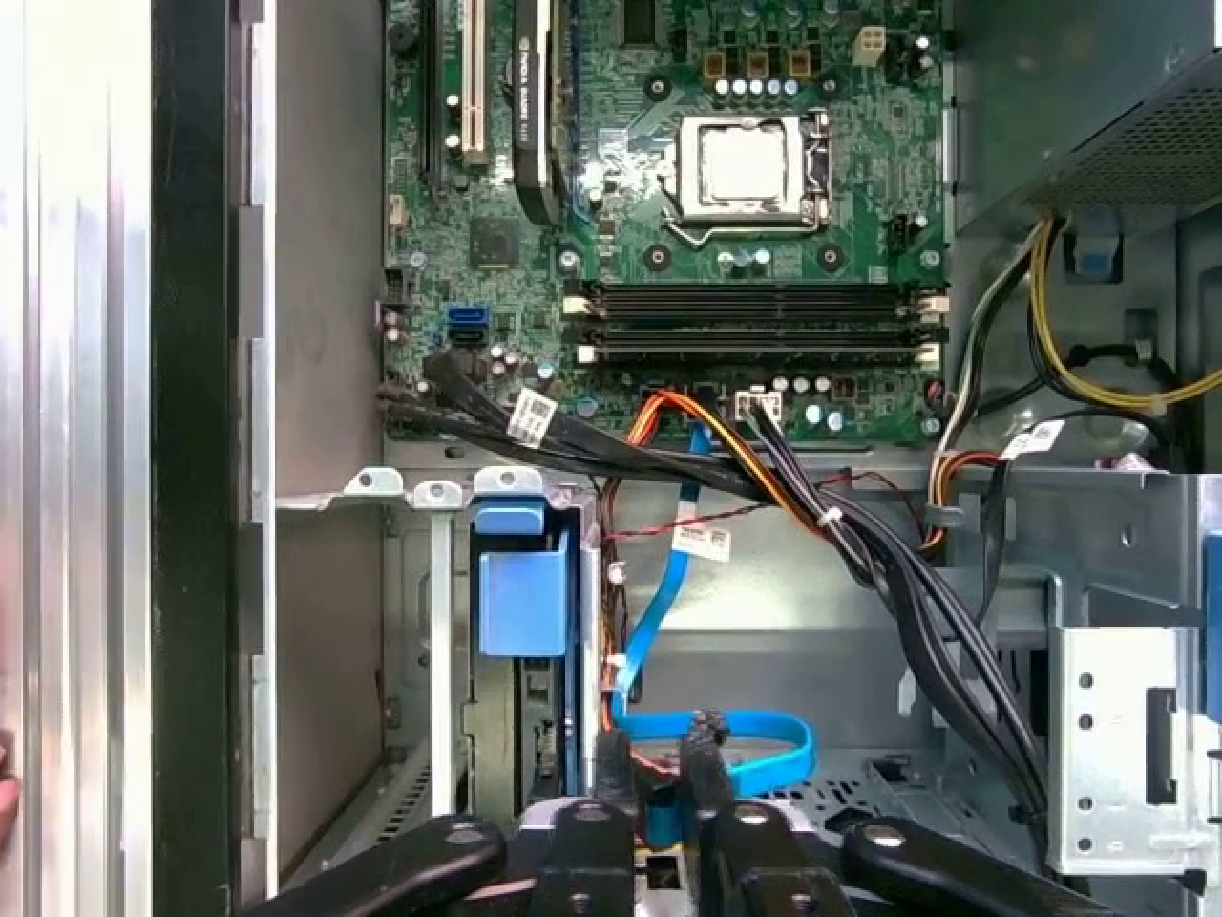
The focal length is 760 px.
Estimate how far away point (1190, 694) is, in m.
0.182
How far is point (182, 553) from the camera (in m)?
0.174
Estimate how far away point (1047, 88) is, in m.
0.261
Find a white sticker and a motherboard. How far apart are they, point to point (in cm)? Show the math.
White sticker: at (531, 415), depth: about 25.8 cm
Motherboard: at (646, 195), depth: about 32.8 cm
Gap across the image: about 10.9 cm
Depth gap = 32.8 - 25.8 = 7.0 cm
Distance = sqrt(gap across the image^2 + depth gap^2) = sqrt(10.9^2 + 7.0^2) = 13.0 cm
